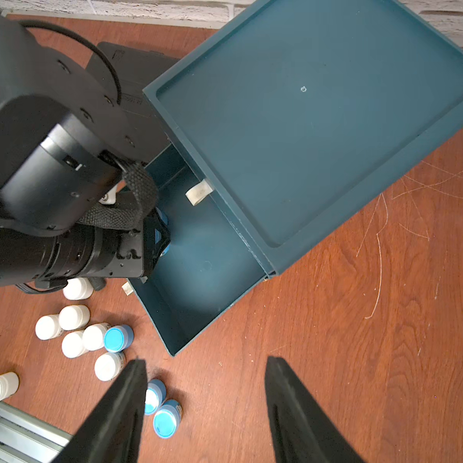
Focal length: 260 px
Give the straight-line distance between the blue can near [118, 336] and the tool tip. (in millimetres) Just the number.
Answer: 331
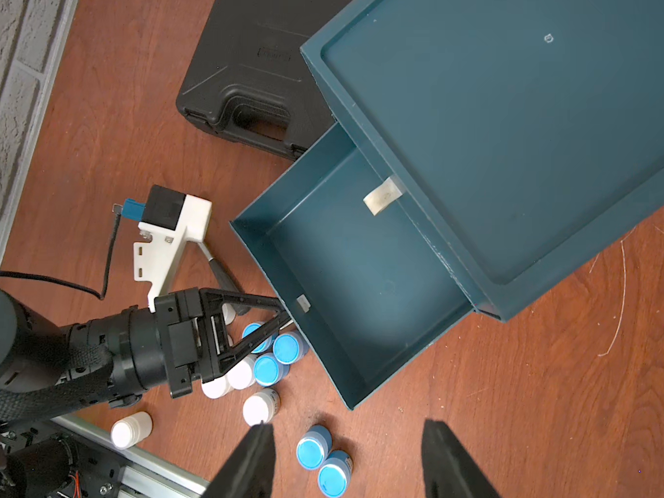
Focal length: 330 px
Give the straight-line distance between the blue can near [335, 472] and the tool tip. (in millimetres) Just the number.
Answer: 309
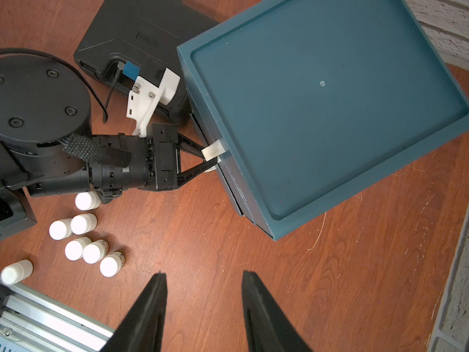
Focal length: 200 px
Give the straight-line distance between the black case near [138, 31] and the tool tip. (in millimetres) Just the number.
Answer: 407
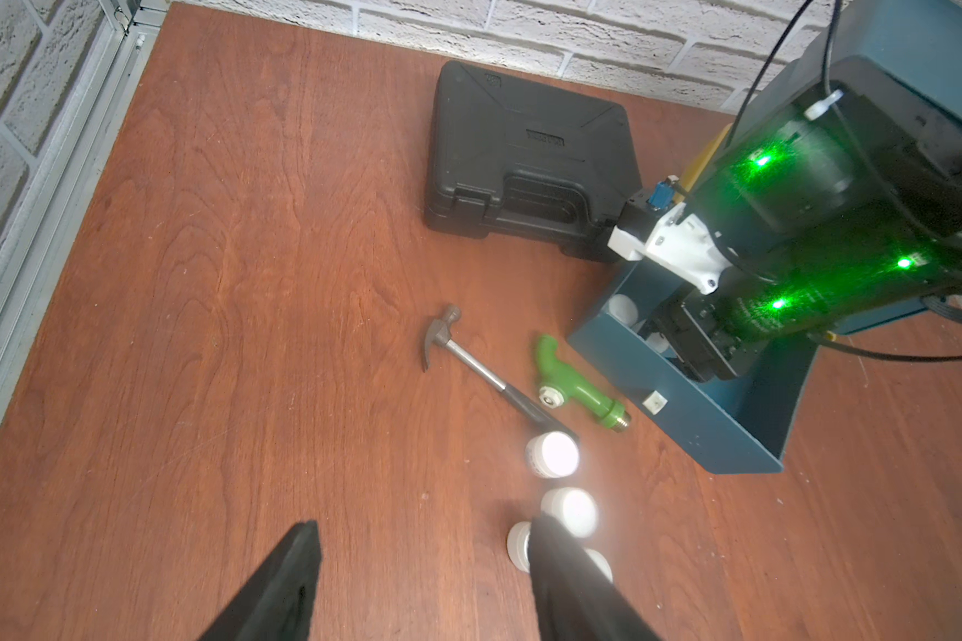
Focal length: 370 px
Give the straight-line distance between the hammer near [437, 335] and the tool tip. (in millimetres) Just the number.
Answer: 251
